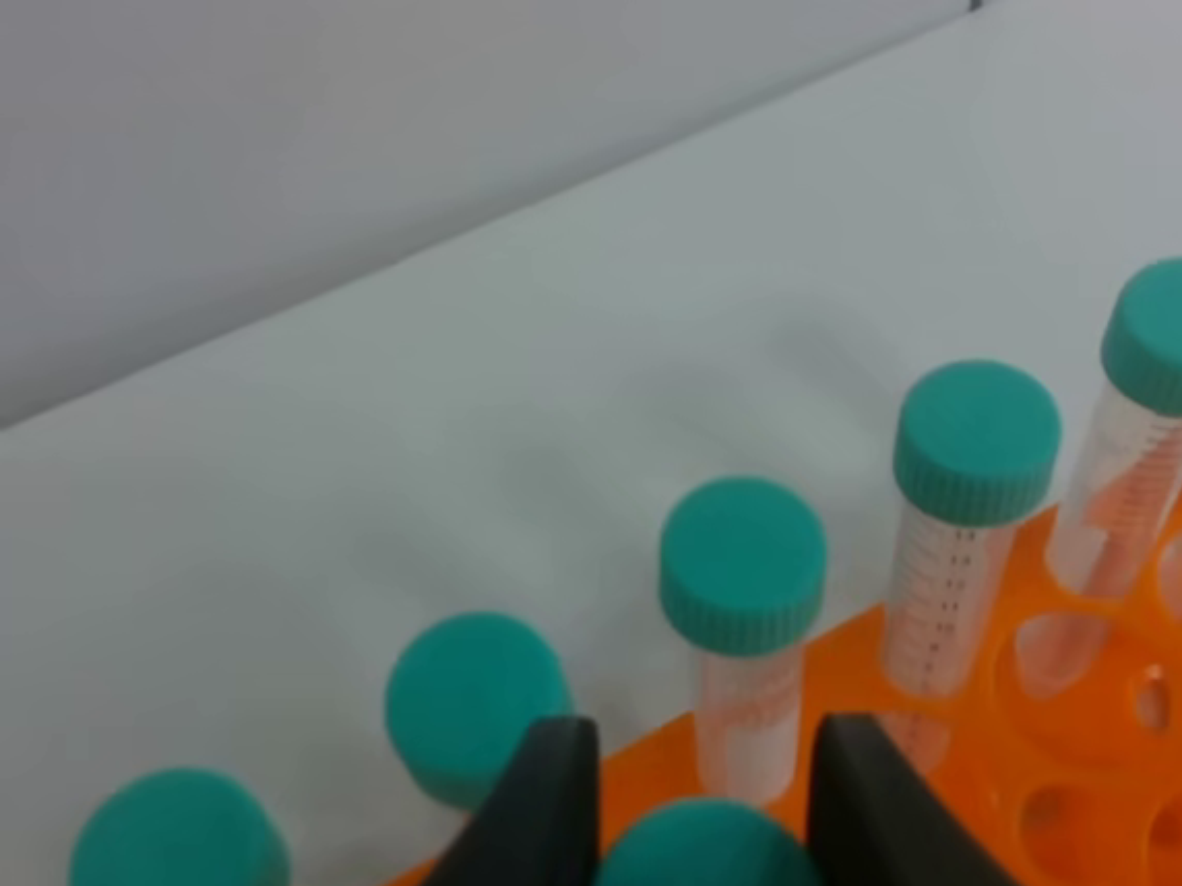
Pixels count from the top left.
**To tow the teal cap @ <980, 422> over to the test tube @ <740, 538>, which way should the robot drag it, right or left? Format: JSON**
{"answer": "left"}

**If the teal cap @ <980, 422> were shoved sideways into the test tube, which side of the teal cap @ <980, 422> would take the hit, right or left, as the camera sees it? Format: JSON**
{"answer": "left"}

